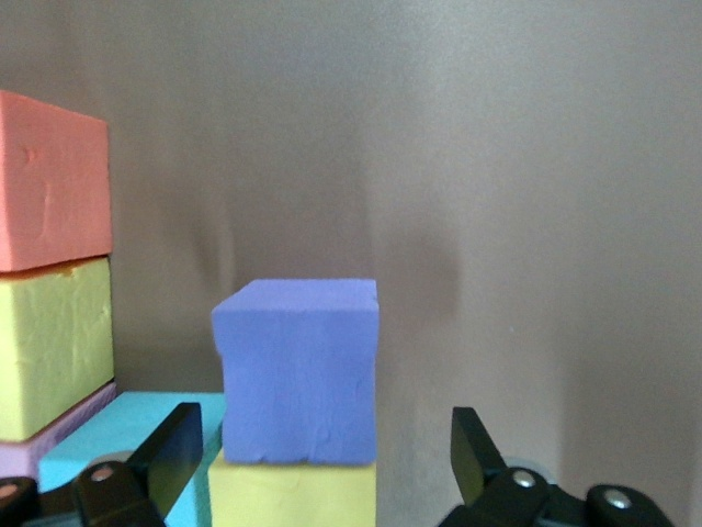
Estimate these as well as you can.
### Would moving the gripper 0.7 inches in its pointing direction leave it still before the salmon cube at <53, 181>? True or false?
false

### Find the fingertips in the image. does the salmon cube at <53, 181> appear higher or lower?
higher

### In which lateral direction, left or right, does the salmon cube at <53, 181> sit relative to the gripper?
left

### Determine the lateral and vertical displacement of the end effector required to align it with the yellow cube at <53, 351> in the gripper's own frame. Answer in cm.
left 11.0 centimeters / up 2.8 centimeters

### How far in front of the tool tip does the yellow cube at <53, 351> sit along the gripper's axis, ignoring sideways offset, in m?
0.007 meters

